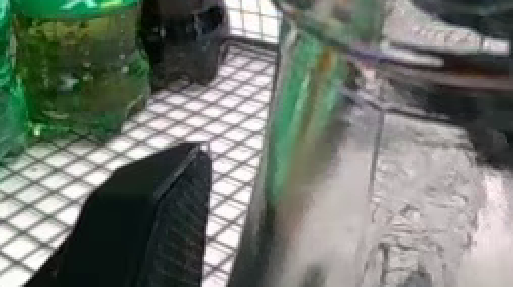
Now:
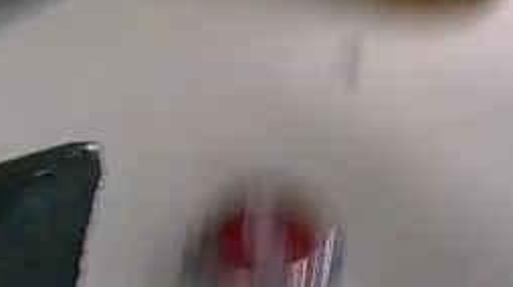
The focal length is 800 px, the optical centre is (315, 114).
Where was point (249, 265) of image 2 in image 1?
out of view
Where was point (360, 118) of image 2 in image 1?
out of view
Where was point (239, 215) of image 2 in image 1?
out of view
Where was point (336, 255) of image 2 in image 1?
out of view
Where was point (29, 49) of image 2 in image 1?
out of view
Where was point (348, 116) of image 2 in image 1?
out of view
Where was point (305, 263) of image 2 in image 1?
out of view
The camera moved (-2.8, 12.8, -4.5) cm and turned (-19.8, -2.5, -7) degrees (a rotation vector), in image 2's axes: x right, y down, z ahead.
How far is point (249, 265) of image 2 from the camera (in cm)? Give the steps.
In image 1: out of view, so can't triangulate
Depth by eye ≈ 14.0 cm
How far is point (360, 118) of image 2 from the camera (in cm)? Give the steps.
In image 1: out of view, so can't triangulate
Depth by eye ≈ 16.7 cm
